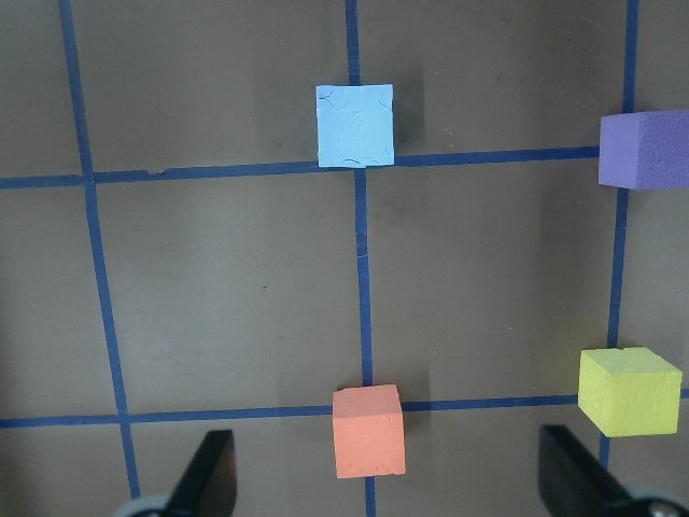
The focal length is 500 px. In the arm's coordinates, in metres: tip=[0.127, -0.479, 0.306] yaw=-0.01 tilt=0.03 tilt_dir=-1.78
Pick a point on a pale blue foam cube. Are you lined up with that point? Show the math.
Pale blue foam cube: pixel (355, 113)
Spot straight below the gripper: (362, 272)
Offset right in the picture ≈ -0.004 m
Offset up in the picture ≈ 0.134 m
Picture right, in the arm's axes = (cos(yaw), sin(yaw)) = (cos(-0.01), sin(-0.01)) = (1.000, -0.010)
Picture up, in the arm's axes = (-sin(yaw), cos(yaw)) = (0.010, 1.000)
Move = offset right · picture right + offset up · picture up = -0.004 · (1.000, -0.010) + 0.134 · (0.010, 1.000) = (-0.003, 0.134) m
Goal = tip + move = (0.127, -0.479) + (-0.003, 0.134) = (0.124, -0.345) m
Length of the move = √((-0.003)² + 0.134²) = 0.134 m
Lined up (within 0.02 m)? 0.134 ≥ 0.02, so no
